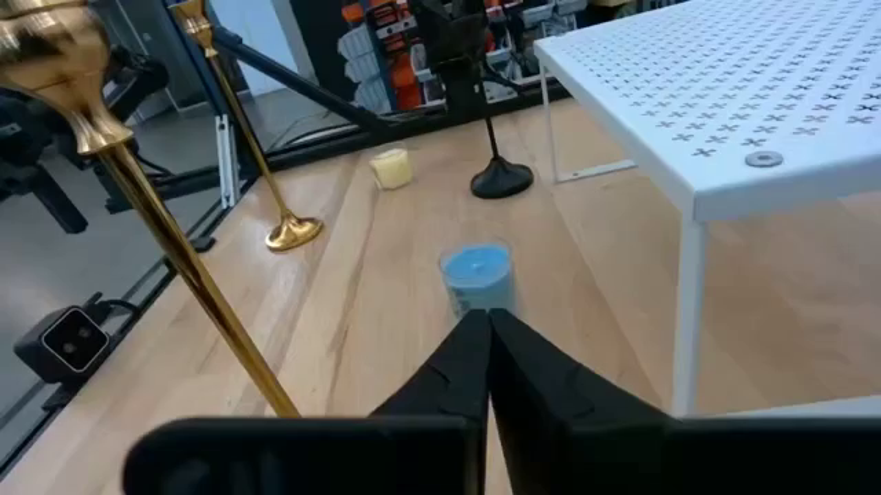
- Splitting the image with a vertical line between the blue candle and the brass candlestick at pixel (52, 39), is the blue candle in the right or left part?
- right
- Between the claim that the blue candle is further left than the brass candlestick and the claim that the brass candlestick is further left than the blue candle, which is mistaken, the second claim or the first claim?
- the first claim
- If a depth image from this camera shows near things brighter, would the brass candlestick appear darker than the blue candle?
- no
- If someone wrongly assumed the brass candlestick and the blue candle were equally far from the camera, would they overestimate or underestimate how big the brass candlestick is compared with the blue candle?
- overestimate
